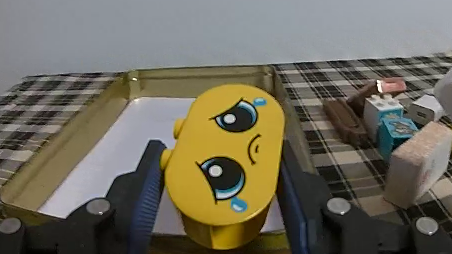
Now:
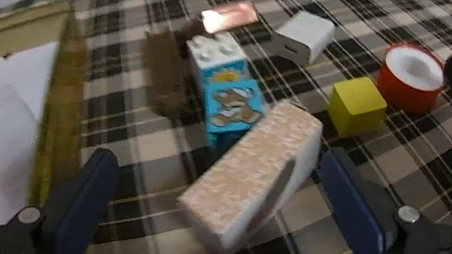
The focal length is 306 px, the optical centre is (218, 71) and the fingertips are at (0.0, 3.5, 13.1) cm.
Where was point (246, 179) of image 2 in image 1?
[422, 147]
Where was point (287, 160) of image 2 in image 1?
[439, 142]
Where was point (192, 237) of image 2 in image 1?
[382, 199]
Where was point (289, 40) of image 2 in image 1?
[421, 108]
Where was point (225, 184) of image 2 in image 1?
[413, 148]
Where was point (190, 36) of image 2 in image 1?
[368, 95]
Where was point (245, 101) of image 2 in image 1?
[407, 126]
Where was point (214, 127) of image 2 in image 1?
[394, 135]
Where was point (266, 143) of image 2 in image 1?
[427, 135]
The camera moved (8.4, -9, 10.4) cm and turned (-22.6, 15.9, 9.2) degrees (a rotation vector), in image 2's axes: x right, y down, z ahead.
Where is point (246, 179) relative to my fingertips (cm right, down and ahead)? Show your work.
Match in image 1: (422, 147)
Lens distortion: noticeable, but triangulation still works here
With the camera's turn undone = (422, 147) rotated by (22.6, -15.9, -9.2) degrees = (315, -1)
Parallax in y = -1 − 179 = -180 px
Pixels from centre = -1 − 71 = -72 px
Depth = (focal length × move down − pixels from centre × move ahead) ÷ parallax = (306 × (-9) − (-72) × 10.4) ÷ (-180) = (-2754 − (-748.8)) ÷ (-180) = -2005.2 ÷ (-180) = 11.1 cm
Right of the camera ≈ 1.1 cm
Down from the camera ≈ 4.1 cm
Offset = (right, down, depth) − fingertips = (1.1, 4.1, 11.1) − (0.0, 3.5, 13.1) = (1.1, 0.6, -2.0) cm
Between the fingers? yes
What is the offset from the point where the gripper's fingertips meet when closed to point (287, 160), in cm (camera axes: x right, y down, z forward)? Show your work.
Match in image 1: (439, 142)
Lens distortion: noticeable, but triangulation still works here
With the camera's turn undone = (439, 142) rotated by (22.6, -15.9, -9.2) degrees = (328, -7)
Parallax in y = -7 − 160 = -167 px
Pixels from centre = -7 − 71 = -78 px
Depth = (focal length × move down − pixels from centre × move ahead) ÷ parallax = (306 × (-9) − (-78) × 10.4) ÷ (-167) = (-2754 − (-811.2)) ÷ (-167) = -1942.8 ÷ (-167) = 11.6 cm
Right of the camera ≈ 2.7 cm
Down from the camera ≈ 3.6 cm
Offset = (right, down, depth) − fingertips = (2.7, 3.6, 11.6) − (0.0, 3.5, 13.1) = (2.7, 0.1, -1.5) cm
Between the fingers? maybe
